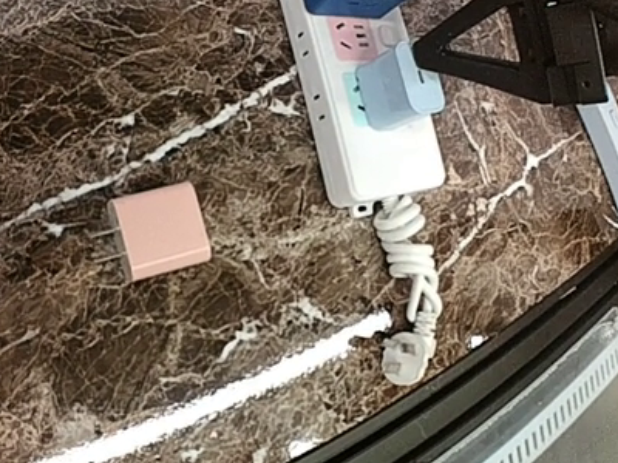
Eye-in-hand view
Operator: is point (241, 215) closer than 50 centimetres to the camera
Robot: yep
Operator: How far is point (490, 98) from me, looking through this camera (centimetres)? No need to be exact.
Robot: 42 centimetres
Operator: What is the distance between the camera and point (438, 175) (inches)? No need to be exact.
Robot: 13 inches
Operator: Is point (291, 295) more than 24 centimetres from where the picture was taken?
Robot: yep
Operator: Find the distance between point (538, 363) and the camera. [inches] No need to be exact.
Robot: 16 inches
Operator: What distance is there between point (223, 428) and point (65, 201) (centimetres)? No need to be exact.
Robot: 15 centimetres
